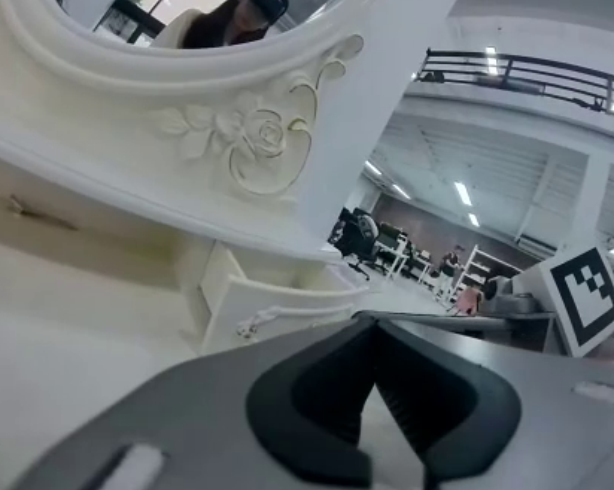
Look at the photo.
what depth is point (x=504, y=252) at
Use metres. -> About 3.558m.
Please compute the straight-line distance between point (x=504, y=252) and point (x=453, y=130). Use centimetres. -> About 314.1cm.
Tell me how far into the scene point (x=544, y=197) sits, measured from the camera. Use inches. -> About 88.2in.
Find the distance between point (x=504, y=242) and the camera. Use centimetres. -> About 355.1cm.
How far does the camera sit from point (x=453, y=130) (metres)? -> About 2.247m.
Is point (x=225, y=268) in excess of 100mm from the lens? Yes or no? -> Yes.
